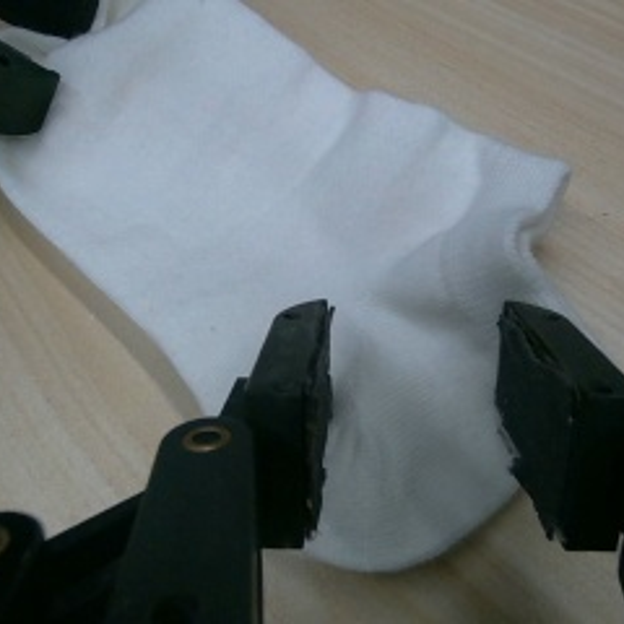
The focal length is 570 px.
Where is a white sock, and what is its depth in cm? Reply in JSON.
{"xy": [243, 188], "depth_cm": 13.2}
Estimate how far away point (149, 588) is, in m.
0.05
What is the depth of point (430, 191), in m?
0.12
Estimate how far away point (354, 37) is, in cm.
16.8
